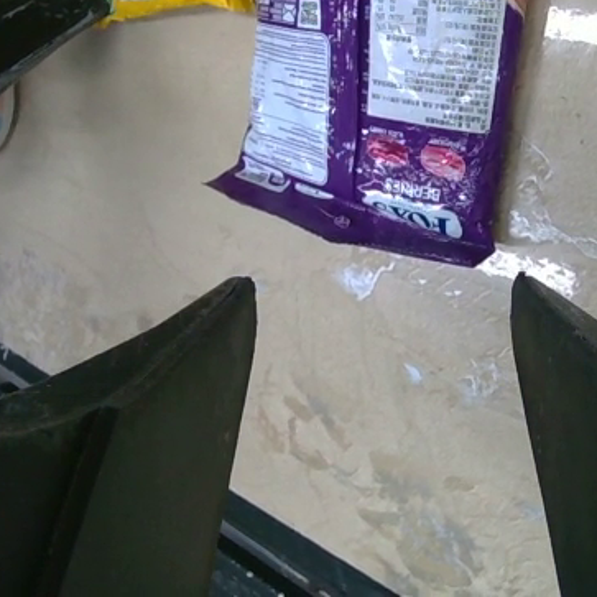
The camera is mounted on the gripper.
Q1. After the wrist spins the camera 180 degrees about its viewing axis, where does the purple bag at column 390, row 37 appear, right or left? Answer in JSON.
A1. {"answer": "left"}

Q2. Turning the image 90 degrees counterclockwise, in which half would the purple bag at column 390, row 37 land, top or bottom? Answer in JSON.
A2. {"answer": "top"}

